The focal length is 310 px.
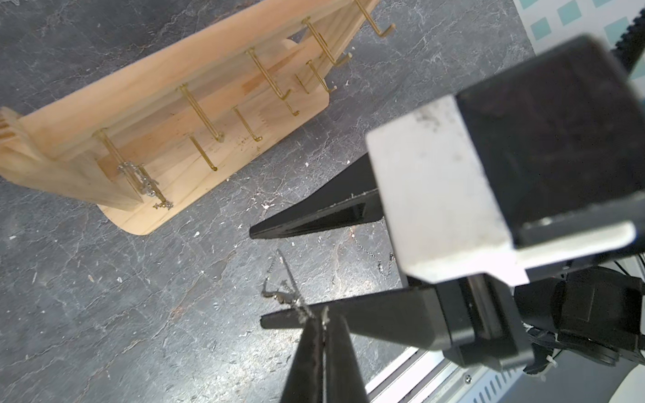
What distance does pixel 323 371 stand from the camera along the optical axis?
0.08 meters

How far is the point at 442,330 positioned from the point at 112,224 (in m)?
0.28

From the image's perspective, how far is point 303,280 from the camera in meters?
0.34

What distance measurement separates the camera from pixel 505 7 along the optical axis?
0.49m

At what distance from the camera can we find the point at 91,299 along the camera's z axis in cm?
27.1

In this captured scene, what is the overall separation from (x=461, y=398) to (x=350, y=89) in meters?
0.38

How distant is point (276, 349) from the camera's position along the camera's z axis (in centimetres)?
32.5

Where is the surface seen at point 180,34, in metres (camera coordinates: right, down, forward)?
(-0.148, -0.164, 0.305)

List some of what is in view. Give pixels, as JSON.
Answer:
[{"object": "thin silver necklace", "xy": [284, 294]}]

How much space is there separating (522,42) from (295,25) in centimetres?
51.8

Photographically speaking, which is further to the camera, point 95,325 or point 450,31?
point 450,31

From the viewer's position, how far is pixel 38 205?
260 mm

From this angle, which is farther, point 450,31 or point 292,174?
point 450,31

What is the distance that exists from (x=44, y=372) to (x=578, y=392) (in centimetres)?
64.7

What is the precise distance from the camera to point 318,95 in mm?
344

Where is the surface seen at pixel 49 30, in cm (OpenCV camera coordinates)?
(-24.9, -14.6, 26.5)

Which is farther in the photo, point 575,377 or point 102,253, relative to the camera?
point 575,377

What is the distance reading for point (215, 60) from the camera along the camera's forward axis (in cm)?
14.4
